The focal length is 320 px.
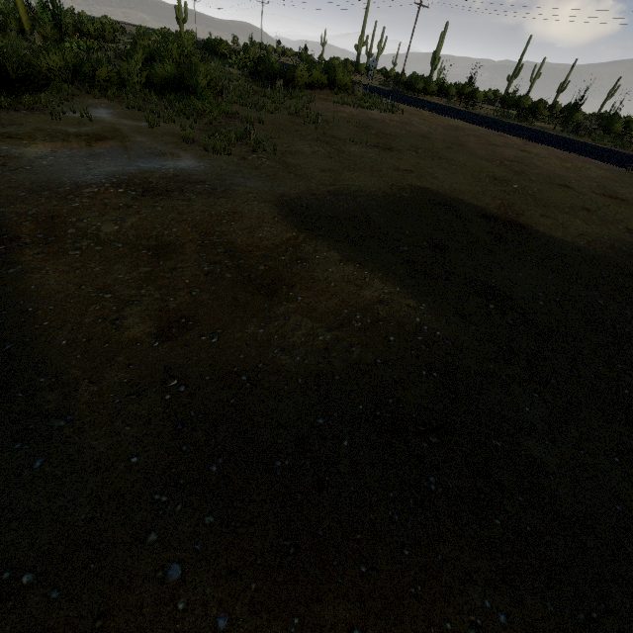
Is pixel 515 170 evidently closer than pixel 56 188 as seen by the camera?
No

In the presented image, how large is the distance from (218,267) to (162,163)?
5.24 m

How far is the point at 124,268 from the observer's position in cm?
448

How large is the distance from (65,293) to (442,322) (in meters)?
4.92

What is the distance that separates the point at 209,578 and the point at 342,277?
3862 mm

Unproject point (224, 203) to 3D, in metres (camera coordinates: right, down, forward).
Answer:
(-1.90, -2.33, 6.52)

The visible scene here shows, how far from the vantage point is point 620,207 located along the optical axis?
1073 centimetres

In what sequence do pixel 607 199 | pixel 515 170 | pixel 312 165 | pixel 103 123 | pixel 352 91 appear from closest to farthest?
pixel 312 165 → pixel 103 123 → pixel 607 199 → pixel 515 170 → pixel 352 91

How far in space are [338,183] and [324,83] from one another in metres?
19.9

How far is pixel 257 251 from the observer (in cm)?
527

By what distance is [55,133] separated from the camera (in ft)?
29.8

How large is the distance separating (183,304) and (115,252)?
5.60 ft

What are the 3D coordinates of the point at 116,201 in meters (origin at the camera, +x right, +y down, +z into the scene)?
(-3.82, -2.20, 6.04)

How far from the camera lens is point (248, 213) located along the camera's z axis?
20.7 ft

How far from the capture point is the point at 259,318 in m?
4.05

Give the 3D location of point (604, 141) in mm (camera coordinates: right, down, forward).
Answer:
(22588, -13677, 24797)

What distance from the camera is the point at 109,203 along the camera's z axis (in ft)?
19.5

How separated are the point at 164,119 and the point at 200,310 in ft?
39.7

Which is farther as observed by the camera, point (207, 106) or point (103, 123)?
point (207, 106)

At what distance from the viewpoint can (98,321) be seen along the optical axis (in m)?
3.64

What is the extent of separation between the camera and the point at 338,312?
4.32m

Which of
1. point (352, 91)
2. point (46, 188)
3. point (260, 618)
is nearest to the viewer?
point (260, 618)

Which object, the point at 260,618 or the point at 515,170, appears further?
the point at 515,170
